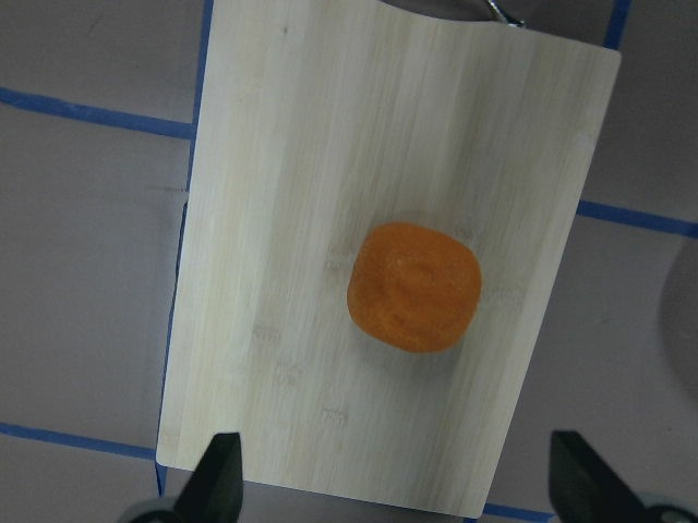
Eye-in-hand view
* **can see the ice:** No.
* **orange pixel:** (414, 286)
